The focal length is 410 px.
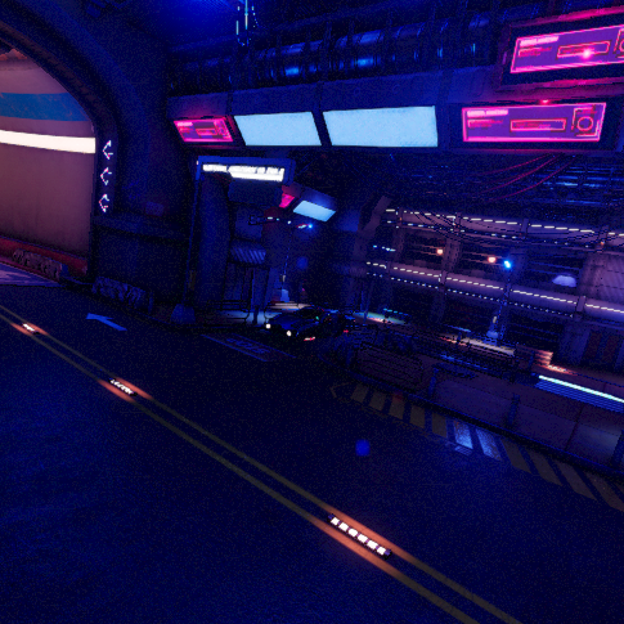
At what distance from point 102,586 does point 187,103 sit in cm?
2105

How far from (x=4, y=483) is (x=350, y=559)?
219 inches

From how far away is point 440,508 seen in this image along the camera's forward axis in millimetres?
7749

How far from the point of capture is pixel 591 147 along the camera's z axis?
11.5 meters

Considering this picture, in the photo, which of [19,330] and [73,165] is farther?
[73,165]

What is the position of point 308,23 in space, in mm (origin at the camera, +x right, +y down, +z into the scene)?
(-90, -10573, 16114)

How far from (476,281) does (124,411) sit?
27975mm

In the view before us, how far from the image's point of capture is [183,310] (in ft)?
61.5

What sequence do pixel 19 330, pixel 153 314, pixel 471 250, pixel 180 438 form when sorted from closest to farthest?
pixel 180 438 < pixel 19 330 < pixel 153 314 < pixel 471 250

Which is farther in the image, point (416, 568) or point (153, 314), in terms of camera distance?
point (153, 314)

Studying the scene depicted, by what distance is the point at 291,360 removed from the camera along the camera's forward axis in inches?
657

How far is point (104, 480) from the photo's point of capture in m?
6.98

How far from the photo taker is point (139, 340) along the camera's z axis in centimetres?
1580

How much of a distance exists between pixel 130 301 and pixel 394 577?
18.6m

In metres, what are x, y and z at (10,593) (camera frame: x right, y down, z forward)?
(-3.44, 3.24, 4.62)

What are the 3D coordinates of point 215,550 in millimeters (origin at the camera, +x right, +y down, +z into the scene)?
(-1386, 3459, 5770)

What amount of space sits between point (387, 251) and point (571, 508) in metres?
30.4

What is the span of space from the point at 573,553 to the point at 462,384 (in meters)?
10.3

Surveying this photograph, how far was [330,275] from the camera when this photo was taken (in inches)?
1373

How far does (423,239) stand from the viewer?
3533 centimetres

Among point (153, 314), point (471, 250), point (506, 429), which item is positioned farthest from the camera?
point (471, 250)

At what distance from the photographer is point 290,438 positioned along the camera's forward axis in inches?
384

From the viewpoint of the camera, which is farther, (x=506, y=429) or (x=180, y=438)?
(x=506, y=429)
